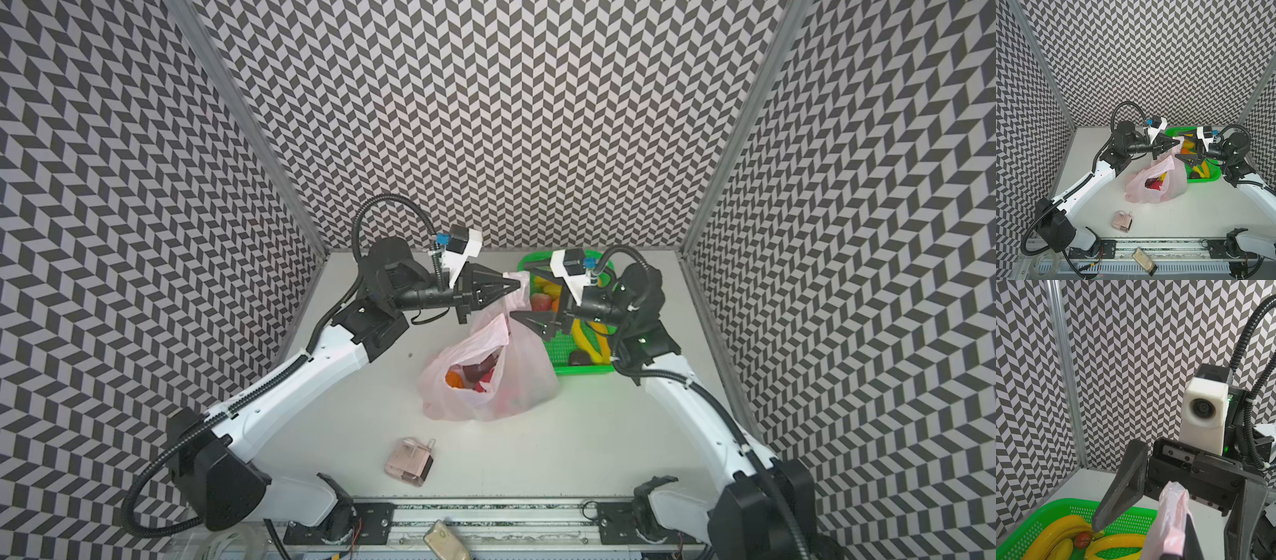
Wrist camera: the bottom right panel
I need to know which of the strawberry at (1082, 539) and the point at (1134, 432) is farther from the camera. the point at (1134, 432)
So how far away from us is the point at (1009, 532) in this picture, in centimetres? 55.5 centimetres
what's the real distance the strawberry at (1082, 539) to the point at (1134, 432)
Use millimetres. 375 millimetres
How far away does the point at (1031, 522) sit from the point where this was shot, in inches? 17.7 inches
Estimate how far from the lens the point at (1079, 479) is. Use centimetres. 71.5 centimetres
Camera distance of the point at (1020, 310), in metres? 0.548 metres
